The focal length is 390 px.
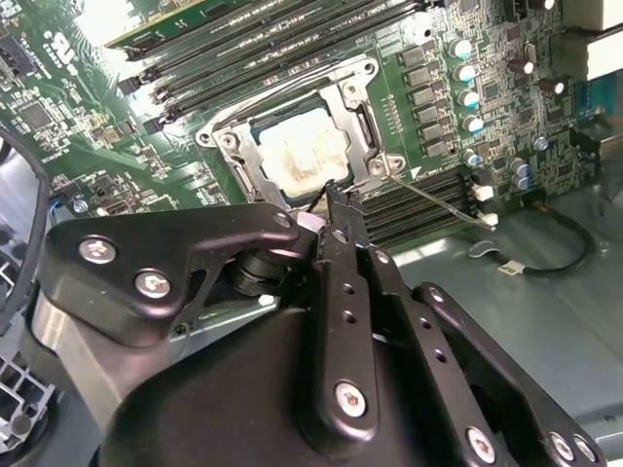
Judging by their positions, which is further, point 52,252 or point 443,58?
point 443,58

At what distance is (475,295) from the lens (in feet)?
0.70

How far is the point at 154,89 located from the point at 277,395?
17.5 centimetres

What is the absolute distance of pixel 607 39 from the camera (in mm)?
168

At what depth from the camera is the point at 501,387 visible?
9.2cm

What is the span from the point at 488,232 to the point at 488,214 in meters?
0.02

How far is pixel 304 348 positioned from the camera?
0.08 metres

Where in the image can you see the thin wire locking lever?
(438, 197)

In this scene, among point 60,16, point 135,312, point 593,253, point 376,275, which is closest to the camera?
point 135,312

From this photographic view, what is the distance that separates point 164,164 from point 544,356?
0.704ft

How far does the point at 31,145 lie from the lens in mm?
206

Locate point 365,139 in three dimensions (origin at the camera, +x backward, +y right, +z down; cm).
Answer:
(-20.9, 3.0, -5.0)

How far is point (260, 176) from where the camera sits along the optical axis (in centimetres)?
21.6

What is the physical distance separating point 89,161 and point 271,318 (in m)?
0.18

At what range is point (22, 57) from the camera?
7.23 inches

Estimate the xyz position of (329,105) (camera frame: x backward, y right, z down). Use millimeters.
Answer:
(-197, 10, -64)

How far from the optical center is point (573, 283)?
194 mm

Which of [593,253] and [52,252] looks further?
[593,253]
